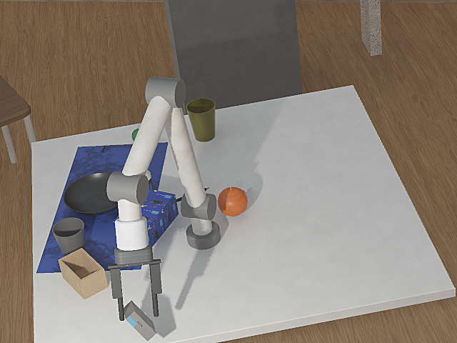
- which one closer to camera, the cup near (69, 235) or the box near (139, 321)?
- the box
- is the cup near (69, 235) over 0.1 m wide
Reply YES or NO.
- NO
- The bowl near (90, 195) and the cup near (69, 235): distance? Roughly is fine.
- 0.2 m
